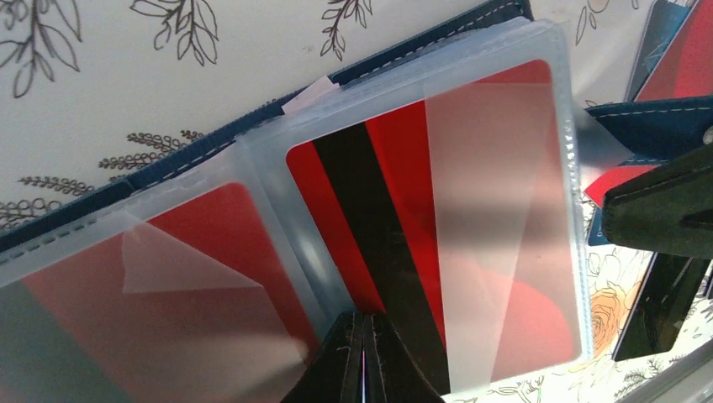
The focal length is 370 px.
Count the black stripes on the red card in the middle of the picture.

There is one black stripe on it.

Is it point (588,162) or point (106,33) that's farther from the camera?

point (588,162)

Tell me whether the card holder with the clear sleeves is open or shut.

It's open.

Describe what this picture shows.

A gripper is over an open navy card holder with red cards in clear plastic sleeves, lying on a white cloth printed with leaves and flowers.

